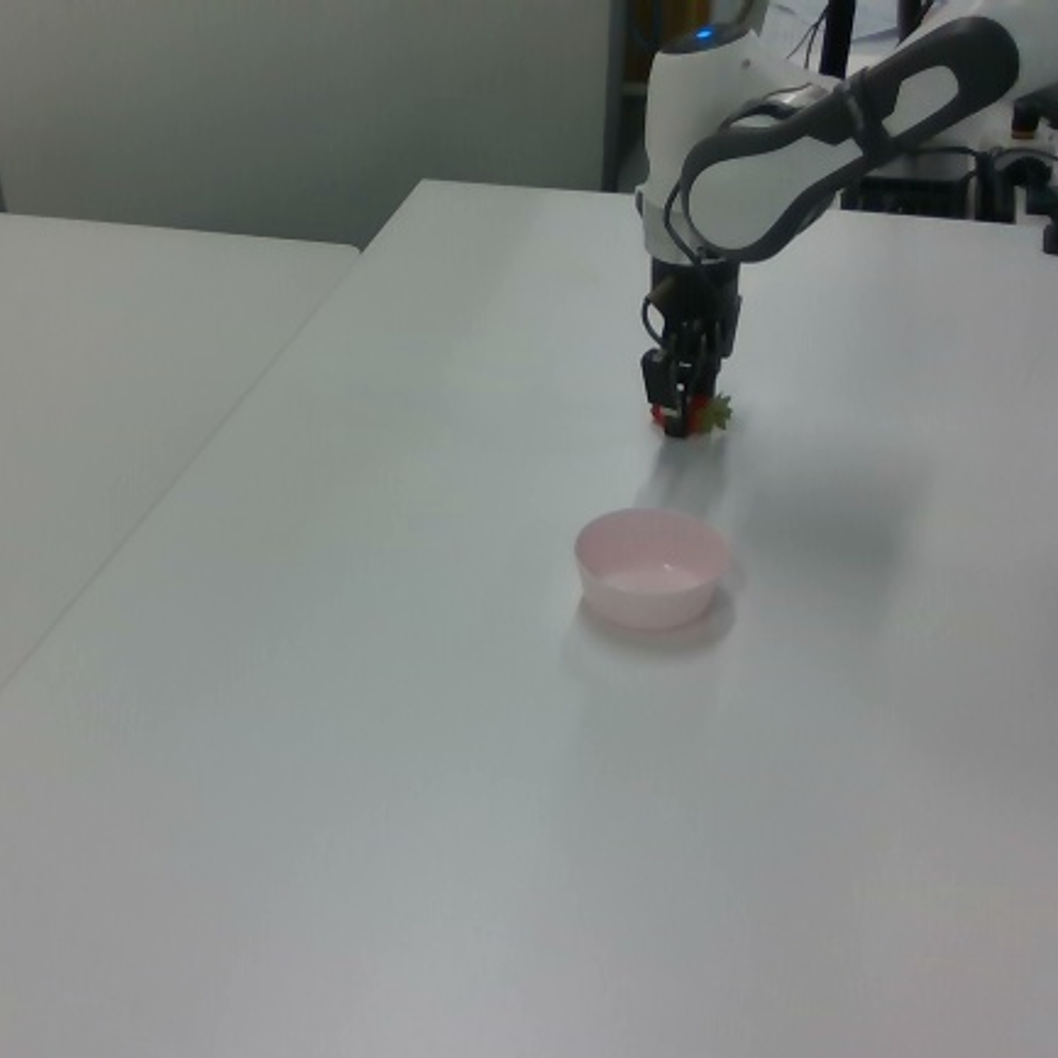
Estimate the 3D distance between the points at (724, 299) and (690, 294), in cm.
3.2
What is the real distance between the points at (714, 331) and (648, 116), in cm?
21.6
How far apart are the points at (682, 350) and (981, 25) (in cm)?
39.7
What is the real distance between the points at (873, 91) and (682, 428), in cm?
40.8
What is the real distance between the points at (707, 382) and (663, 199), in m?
0.219
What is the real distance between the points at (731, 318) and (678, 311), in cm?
10.3
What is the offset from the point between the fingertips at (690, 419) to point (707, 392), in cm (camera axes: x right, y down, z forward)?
1.6, -2.5, 0.1
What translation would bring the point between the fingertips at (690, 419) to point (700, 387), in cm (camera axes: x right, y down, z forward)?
1.0, -3.0, 0.3
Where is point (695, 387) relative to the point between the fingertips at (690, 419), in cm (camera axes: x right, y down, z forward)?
0.6, -3.1, 0.7
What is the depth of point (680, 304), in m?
1.279
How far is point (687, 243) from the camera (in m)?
1.234
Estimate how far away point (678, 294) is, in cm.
127.5
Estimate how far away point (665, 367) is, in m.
1.288
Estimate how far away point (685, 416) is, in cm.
135.3
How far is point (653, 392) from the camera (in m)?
1.326
